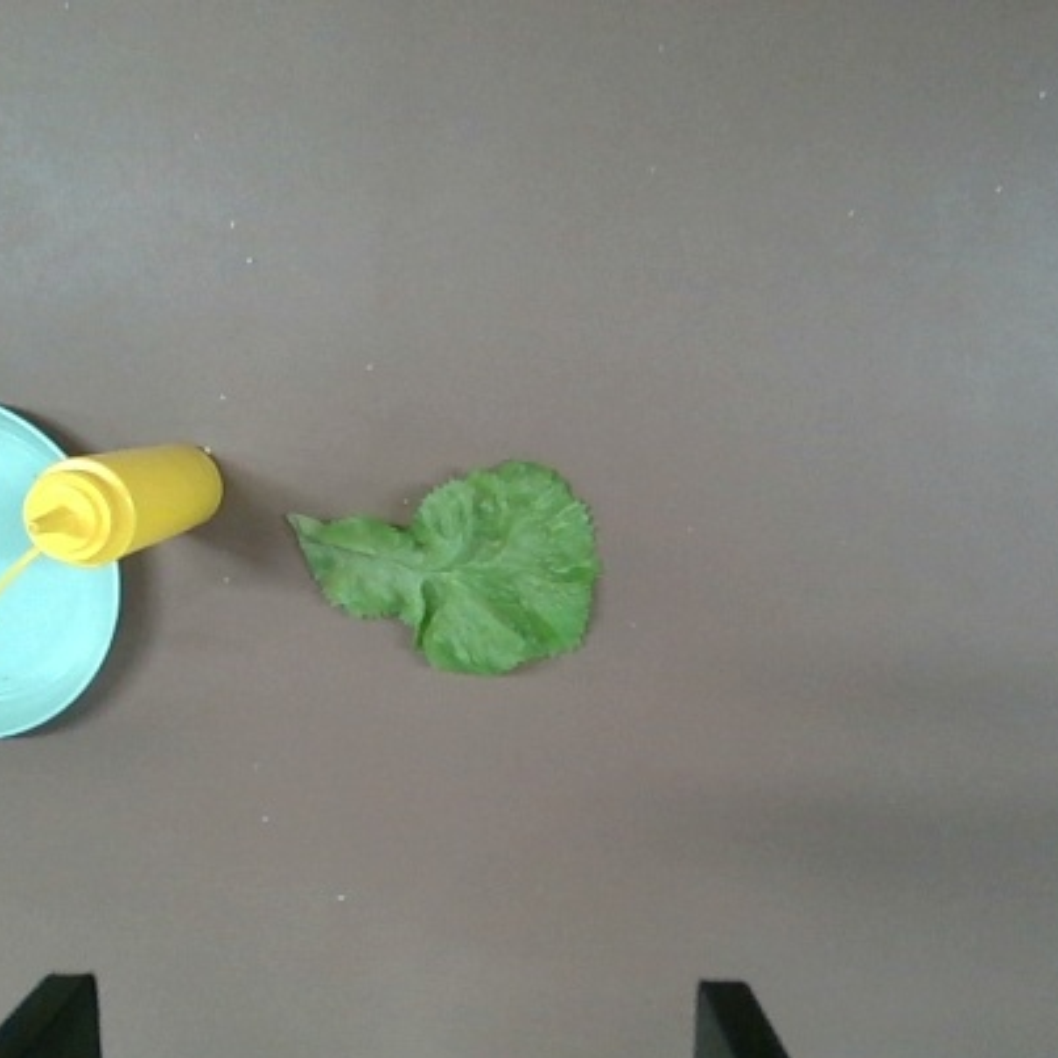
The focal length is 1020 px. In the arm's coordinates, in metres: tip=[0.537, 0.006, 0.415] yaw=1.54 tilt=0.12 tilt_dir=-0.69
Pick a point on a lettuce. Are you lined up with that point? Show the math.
Lettuce: at (463, 563)
Spot straight below the gripper: (500, 589)
Error right in the picture ≈ -0.019 m
Error up in the picture ≈ 0.015 m
Picture right, in the arm's axes = (cos(yaw), sin(yaw)) = (cos(1.54), sin(1.54)) = (0.031, 1.000)
Picture up, in the arm's axes = (-sin(yaw), cos(yaw)) = (-1.000, 0.031)
Move = error right × picture right + error up × picture up = -0.019 × (0.031, 1.000) + 0.015 × (-1.000, 0.031) = (-0.016, -0.019) m
Target = tip + move = (0.537, 0.006) + (-0.016, -0.019) = (0.521, -0.013) m
Distance to move = √((-0.016)² + (-0.019)²) = 0.025 m
Lined up (within 0.02 m)? 0.025 ≥ 0.02, so no
